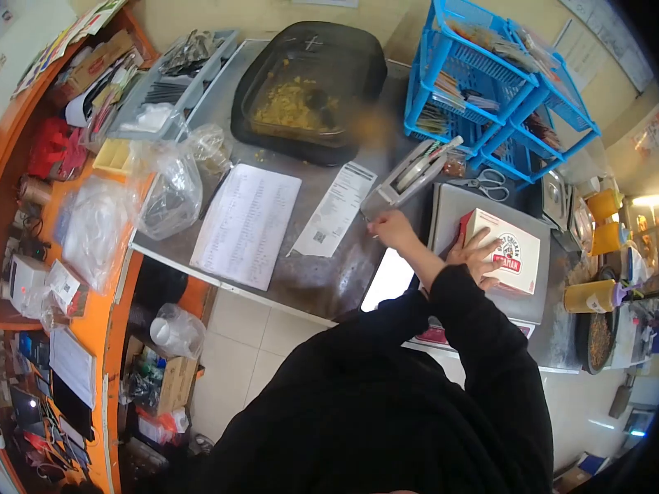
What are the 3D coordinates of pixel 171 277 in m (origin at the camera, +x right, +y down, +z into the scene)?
(-0.795, 0.160, 1.101)

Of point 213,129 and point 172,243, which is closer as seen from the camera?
point 213,129

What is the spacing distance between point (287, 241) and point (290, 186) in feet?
0.398

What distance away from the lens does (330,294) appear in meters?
0.499

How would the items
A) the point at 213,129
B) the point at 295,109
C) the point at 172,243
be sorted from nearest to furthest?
the point at 213,129 → the point at 172,243 → the point at 295,109

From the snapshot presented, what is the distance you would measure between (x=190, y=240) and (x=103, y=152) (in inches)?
17.06

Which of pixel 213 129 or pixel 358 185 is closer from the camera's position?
pixel 213 129

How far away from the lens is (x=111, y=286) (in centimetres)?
47.9

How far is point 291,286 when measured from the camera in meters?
0.502

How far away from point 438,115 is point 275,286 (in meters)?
0.553

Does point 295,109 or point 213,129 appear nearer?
point 213,129

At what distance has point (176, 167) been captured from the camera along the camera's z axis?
1.257ft

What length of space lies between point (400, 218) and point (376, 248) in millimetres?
144

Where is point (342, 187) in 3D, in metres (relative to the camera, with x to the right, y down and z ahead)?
(0.030, -0.128, 0.539)

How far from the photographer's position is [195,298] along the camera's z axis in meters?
1.091

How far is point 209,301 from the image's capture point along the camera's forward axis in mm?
1117

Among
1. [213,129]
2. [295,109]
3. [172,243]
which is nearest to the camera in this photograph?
[213,129]

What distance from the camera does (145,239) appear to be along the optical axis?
502 mm

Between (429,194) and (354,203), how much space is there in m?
0.168

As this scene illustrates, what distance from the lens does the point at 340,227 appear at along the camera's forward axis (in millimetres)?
525

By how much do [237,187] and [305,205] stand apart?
15.7 centimetres

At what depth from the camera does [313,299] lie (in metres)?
0.495

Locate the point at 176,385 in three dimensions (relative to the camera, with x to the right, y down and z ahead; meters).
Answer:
(-0.658, 0.623, 0.855)
